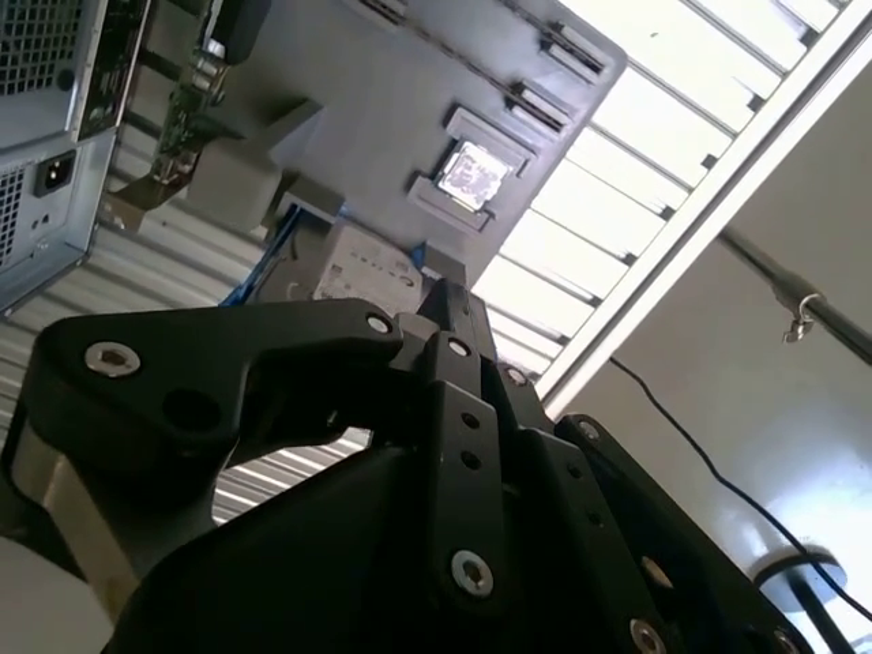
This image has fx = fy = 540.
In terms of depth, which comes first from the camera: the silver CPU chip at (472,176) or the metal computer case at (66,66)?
The metal computer case
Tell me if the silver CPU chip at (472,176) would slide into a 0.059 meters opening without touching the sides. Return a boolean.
True
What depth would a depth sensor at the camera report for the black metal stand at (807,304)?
0.488 meters
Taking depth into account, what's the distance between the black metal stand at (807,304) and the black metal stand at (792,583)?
1.914 meters
